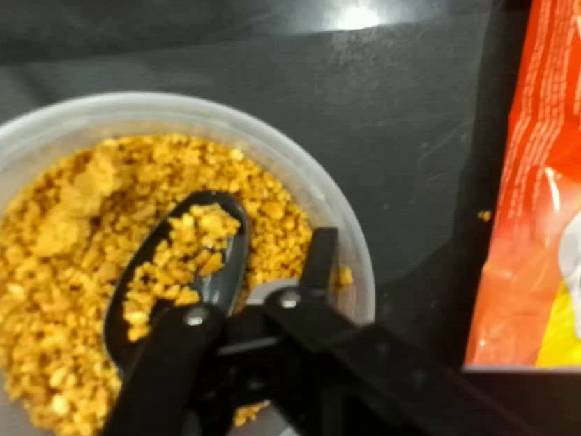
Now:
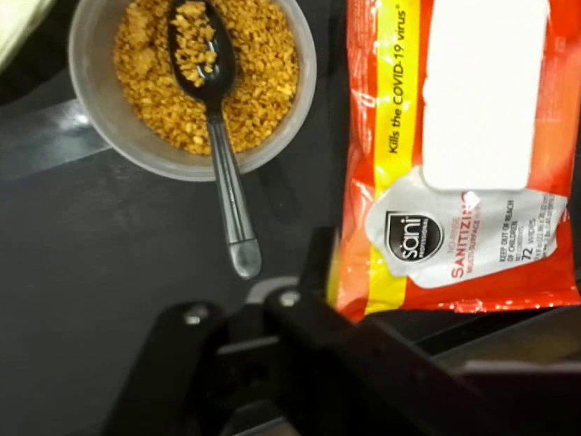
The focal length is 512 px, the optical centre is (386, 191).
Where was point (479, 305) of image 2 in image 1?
out of view
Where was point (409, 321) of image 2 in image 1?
hidden
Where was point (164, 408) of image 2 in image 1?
on the gripper
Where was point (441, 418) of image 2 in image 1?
on the gripper
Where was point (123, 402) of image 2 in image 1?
on the gripper
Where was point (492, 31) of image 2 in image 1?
out of view
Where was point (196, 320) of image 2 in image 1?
on the gripper
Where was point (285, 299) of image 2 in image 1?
on the gripper
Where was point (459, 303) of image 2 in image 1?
out of view
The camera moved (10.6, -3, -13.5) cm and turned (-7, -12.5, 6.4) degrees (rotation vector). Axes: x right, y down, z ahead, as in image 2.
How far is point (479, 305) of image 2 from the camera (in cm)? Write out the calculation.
Match in image 1: out of view, so can't triangulate
Depth ~ 32.9 cm
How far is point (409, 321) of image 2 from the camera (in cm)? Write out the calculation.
Match in image 1: hidden, so can't triangulate
Depth ~ 35.5 cm
